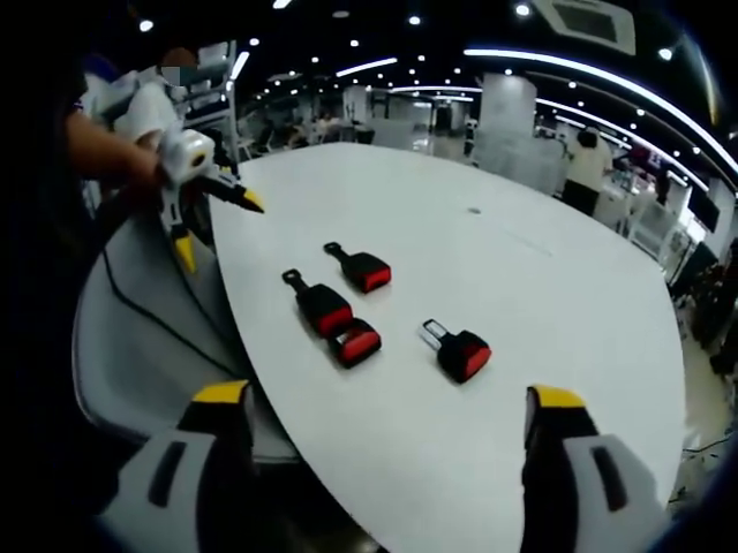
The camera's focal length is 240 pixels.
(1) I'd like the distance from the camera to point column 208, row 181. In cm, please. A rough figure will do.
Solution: 27
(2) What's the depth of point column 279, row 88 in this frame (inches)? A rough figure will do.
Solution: 149
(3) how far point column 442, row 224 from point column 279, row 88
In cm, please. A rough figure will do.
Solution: 573
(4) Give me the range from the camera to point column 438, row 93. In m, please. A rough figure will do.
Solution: 3.99
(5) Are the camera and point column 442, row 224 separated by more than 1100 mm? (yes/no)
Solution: no
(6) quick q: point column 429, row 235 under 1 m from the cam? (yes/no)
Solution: yes
